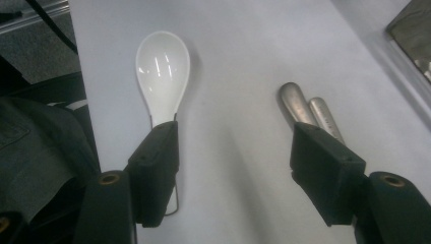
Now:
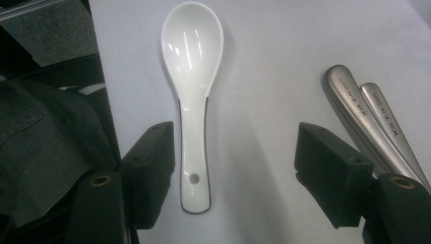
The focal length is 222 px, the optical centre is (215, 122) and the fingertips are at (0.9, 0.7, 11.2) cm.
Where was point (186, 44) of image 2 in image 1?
[157, 67]
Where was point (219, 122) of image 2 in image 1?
[186, 134]
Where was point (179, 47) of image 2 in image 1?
[151, 69]
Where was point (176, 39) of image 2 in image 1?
[149, 62]
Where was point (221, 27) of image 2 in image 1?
[187, 52]
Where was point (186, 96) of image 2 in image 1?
[157, 112]
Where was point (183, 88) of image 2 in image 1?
[155, 105]
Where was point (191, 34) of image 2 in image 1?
[162, 58]
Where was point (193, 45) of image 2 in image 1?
[164, 67]
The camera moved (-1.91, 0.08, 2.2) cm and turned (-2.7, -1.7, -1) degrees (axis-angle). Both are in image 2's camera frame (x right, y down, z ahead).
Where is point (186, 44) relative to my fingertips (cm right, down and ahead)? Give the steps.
Match in image 1: (157, 67)
Lens distortion: small
Corrected for the turn = (157, 67) rotated by (2.7, 1.7, 1) degrees = (164, 55)
Parallax in x = 164 − 186 = -22 px
Pixels from centre = 164 − 215 = -51 px
Depth = (focal length × move right − pixels from centre × move ahead) ÷ parallax = (222 × (-1.91) − (-51) × 2.2) ÷ (-22) = (-424.02 − (-112.2)) ÷ (-22) = -311.82 ÷ (-22) = 14.2 cm
Right of the camera = (x − centre x) × depth ÷ focal length = (186 − 215) × 14.2 ÷ 222 = -1.9 cm
Down from the camera = (y − centre y) × depth ÷ focal length = (44 − 122) × 14.2 ÷ 222 = -5.0 cm
Offset = (right, down, depth) − fingertips = (-1.9, -5.0, 14.2) − (0.9, 0.7, 11.2) = (-2.8, -5.7, 3.0) cm
Is that point where the fingertips would close? no
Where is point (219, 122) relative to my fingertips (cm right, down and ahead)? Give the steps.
Match in image 1: (186, 134)
Lens distortion: small
Corrected for the turn = (186, 134) rotated by (2.7, 1.7, 1) degrees = (193, 123)
Parallax in x = 193 − 219 = -26 px
Pixels from centre = 193 − 215 = -22 px
Depth = (focal length × move right − pixels from centre × move ahead) ÷ parallax = (222 × (-1.91) − (-22) × 2.2) ÷ (-26) = (-424.02 − (-48.4)) ÷ (-26) = -375.62 ÷ (-26) = 14.4 cm
Right of the camera = (x − centre x) × depth ÷ focal length = (219 − 215) × 14.4 ÷ 222 = 0.3 cm
Down from the camera = (y − centre y) × depth ÷ focal length = (122 − 122) × 14.4 ÷ 222 = 0.0 cm
Offset = (right, down, depth) − fingertips = (0.3, 0.0, 14.4) − (0.9, 0.7, 11.2) = (-0.6, -0.7, 3.2) cm
Is that point where the fingertips would close? no
